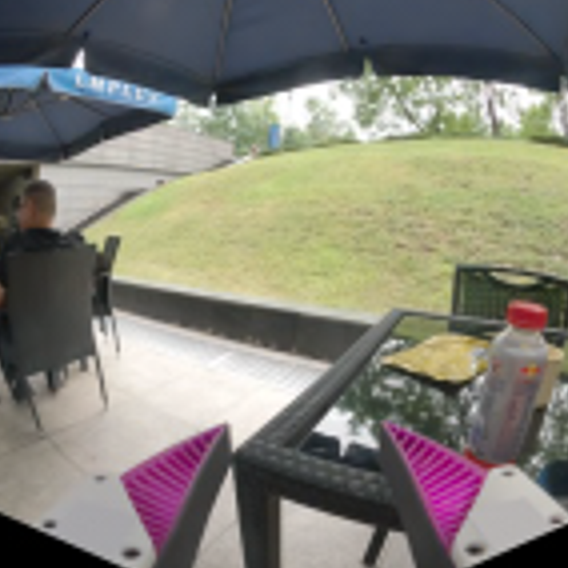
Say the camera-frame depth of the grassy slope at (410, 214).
3.91 meters
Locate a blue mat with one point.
Not in view
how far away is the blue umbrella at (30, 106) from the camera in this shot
2.48 meters
